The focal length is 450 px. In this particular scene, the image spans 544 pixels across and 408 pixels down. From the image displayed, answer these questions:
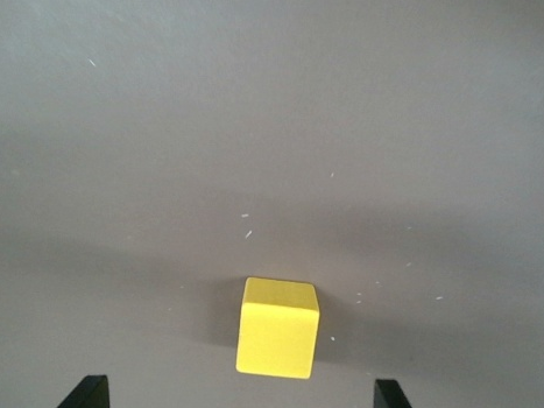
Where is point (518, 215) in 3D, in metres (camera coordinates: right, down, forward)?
(0.176, 0.008, 0.317)

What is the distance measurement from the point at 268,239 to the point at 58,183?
0.510ft

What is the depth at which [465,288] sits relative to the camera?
329 mm

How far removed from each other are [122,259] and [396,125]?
0.716ft

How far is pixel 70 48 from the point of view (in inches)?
12.01

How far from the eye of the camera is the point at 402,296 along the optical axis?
1.090ft

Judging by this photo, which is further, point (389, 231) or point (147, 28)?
point (389, 231)

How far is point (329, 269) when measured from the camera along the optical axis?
0.330 m

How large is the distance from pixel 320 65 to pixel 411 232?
132 millimetres

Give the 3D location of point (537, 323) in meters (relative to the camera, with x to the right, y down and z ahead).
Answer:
(0.201, 0.090, 0.333)

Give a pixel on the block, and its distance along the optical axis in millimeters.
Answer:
(277, 326), 290 millimeters

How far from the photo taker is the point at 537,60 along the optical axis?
0.297 meters

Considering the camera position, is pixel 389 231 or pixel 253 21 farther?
pixel 389 231

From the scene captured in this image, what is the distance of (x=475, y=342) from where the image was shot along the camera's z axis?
1.108 feet

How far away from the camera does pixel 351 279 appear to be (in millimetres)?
331

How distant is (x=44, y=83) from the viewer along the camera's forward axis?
31.0cm
